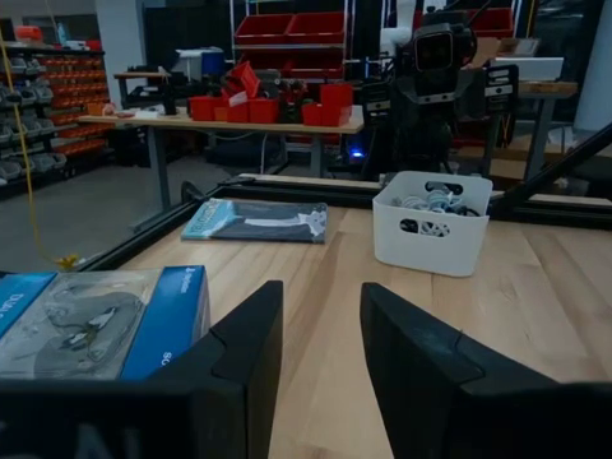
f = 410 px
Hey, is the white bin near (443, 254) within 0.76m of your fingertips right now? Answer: yep
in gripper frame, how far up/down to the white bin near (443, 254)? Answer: down: 0.136m
